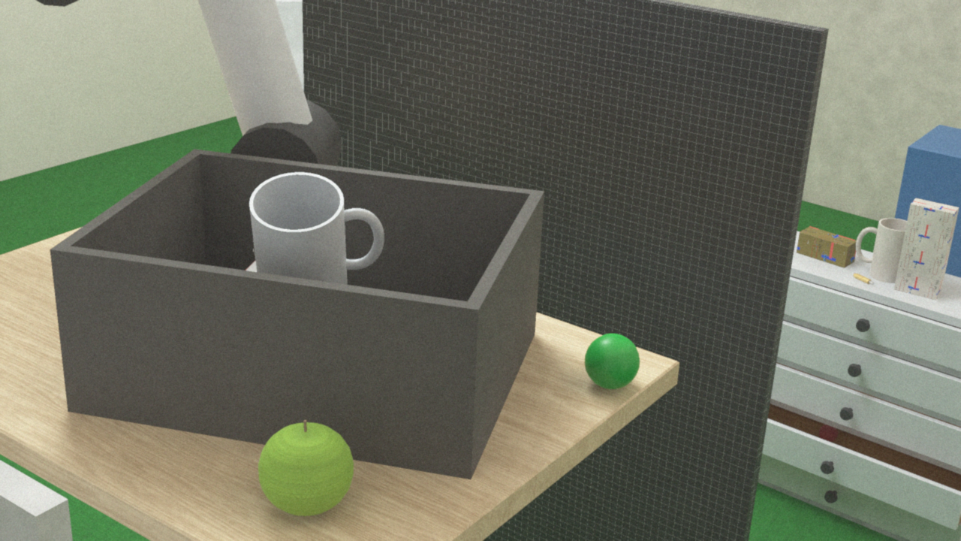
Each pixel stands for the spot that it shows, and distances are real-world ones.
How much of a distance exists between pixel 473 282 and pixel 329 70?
624mm

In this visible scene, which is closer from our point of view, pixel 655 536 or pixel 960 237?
pixel 655 536

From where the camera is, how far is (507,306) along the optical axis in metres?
1.187

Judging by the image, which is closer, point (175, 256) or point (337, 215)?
point (337, 215)

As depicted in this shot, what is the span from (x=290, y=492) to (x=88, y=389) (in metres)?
0.278

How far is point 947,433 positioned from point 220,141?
3.138 metres

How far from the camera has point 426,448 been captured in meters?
1.115

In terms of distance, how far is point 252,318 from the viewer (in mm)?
1103

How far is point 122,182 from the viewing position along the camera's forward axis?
14.256 ft

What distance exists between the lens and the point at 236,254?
1419mm

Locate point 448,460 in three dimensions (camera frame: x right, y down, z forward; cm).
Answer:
(-2.9, 17.1, 111.4)

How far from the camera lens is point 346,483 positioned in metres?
1.041

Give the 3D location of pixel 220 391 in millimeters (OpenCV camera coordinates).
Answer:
(-240, 111, 1143)

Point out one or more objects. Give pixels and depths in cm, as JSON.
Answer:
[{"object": "ball", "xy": [612, 361], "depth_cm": 124.5}]

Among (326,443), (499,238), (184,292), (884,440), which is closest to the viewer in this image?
(326,443)

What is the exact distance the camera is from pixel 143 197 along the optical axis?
1261 millimetres

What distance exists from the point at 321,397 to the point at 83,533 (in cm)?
160.2

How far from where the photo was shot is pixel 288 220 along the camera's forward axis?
3.925 feet
